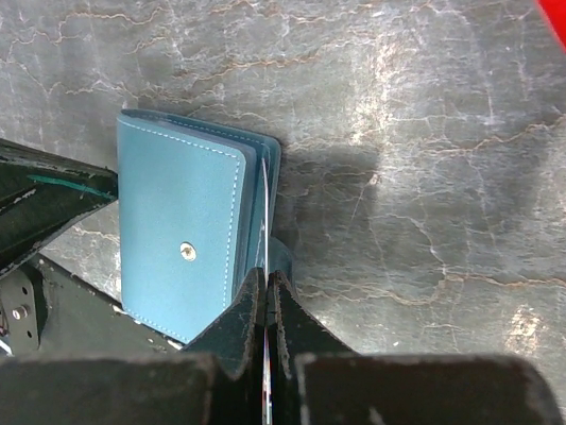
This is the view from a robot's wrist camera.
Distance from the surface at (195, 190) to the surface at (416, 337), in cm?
10.5 cm

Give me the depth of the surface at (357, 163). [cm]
15.4 cm

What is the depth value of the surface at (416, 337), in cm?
16.1 cm

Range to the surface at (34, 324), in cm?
29.7 cm

